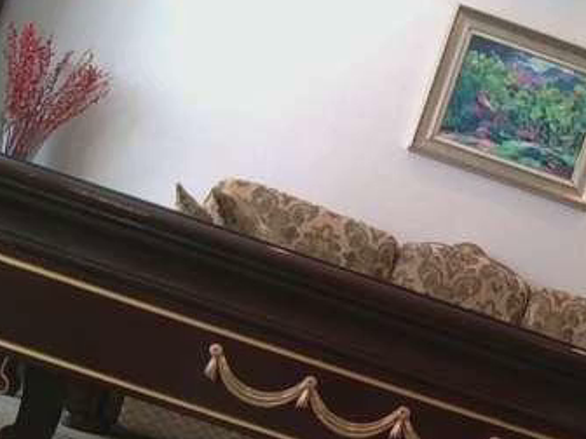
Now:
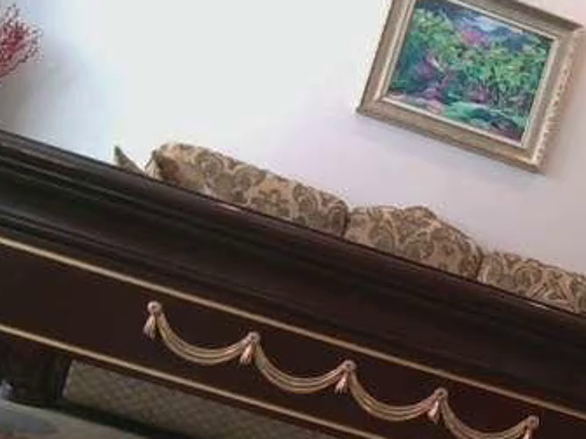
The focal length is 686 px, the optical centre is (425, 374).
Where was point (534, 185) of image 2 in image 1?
[584, 223]
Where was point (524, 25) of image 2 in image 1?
[575, 66]
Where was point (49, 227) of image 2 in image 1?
[119, 271]
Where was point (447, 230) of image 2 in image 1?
[495, 267]
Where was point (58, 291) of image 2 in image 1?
[125, 333]
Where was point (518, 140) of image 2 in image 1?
[568, 178]
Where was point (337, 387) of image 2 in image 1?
[391, 433]
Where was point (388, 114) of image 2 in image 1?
[439, 152]
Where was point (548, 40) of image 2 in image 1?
out of view
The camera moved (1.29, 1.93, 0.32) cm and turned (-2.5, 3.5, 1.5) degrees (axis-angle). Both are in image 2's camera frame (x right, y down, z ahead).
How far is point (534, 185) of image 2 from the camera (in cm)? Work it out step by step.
Match in image 1: (584, 223)
Lens distortion: small
With the camera's turn undone = (584, 223) rotated by (2.5, -3.5, -1.5) degrees = (537, 190)
Shift in y = 190 - 185 = 5 px, too small to triangulate
Estimated depth ~ 288.3 cm
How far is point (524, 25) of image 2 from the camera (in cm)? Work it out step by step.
Match in image 1: (575, 66)
Lens distortion: small
With the camera's turn undone = (575, 66) rotated by (2.5, -3.5, -1.5) degrees = (526, 30)
Shift in y = 30 - 25 = 5 px, too small to triangulate
Estimated depth ~ 285.8 cm
